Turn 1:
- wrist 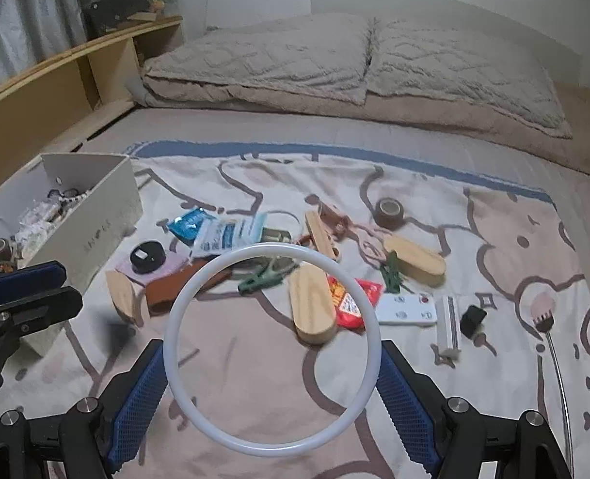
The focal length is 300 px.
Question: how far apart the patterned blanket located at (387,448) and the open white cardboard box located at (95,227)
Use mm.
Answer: ~432 millimeters.

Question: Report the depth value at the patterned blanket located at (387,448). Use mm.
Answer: ~202 millimeters.

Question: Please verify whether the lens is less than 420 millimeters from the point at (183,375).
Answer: Yes.

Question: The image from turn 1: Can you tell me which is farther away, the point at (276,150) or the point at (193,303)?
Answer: The point at (276,150).

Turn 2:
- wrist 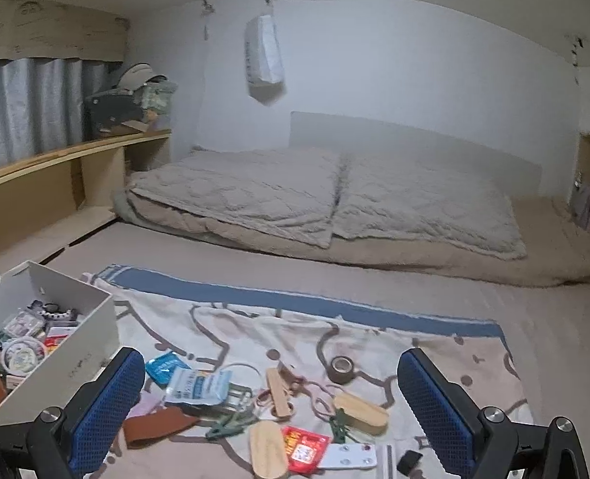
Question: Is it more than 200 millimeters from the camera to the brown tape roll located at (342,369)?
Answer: Yes.

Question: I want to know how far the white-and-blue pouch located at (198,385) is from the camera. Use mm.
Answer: ~365 millimeters.

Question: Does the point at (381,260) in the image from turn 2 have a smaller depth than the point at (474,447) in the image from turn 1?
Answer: No.

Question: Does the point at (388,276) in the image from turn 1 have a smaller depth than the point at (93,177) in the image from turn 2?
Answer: Yes.

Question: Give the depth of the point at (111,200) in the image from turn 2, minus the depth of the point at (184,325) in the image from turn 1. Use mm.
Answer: 712 millimeters.

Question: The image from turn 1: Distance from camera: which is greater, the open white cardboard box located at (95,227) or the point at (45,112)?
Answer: The point at (45,112).

